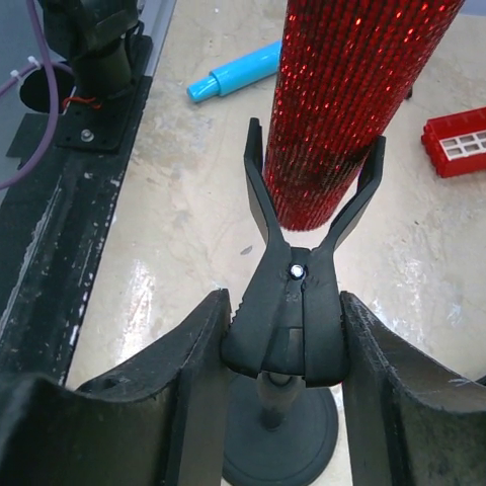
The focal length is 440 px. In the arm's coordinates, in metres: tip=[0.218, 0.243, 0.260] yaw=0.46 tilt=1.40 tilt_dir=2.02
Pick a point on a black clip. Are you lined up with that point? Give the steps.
Black clip: at (284, 339)
Where the gripper would land if lowered vertically: (285, 326)
Offset right in the image: about -0.002 m
Offset up in the image: about -0.015 m
Image right, in the arm's axes = (cos(yaw), sin(yaw)) = (cos(0.46), sin(0.46)) = (0.896, 0.444)
Image up, in the arm's axes = (-sin(yaw), cos(yaw)) = (-0.444, 0.896)
Move = offset right * image right + offset up * image up = -0.002 * (0.896, 0.444) + (-0.015) * (-0.444, 0.896) = (0.005, -0.014) m
Target = tip + move = (0.218, 0.243) + (0.005, -0.014) = (0.223, 0.229) m
Length of the move = sqrt(0.005^2 + (-0.014)^2) = 0.015 m
Lined up (within 0.02 m)? 0.015 < 0.02, so yes
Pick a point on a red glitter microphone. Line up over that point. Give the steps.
Red glitter microphone: at (358, 45)
Where the gripper would land if lowered vertically: (285, 326)
Offset right in the image: about 0.012 m
Offset up in the image: about 0.036 m
Image right, in the arm's axes = (cos(yaw), sin(yaw)) = (cos(0.46), sin(0.46)) = (0.896, 0.444)
Image up, in the arm's axes = (-sin(yaw), cos(yaw)) = (-0.444, 0.896)
Move = offset right * image right + offset up * image up = 0.012 * (0.896, 0.444) + 0.036 * (-0.444, 0.896) = (-0.005, 0.038) m
Target = tip + move = (0.218, 0.243) + (-0.005, 0.038) = (0.213, 0.281) m
Length of the move = sqrt((-0.005)^2 + 0.038^2) = 0.038 m
Lined up before moving (within 0.02 m)? 0.038 >= 0.02, so no
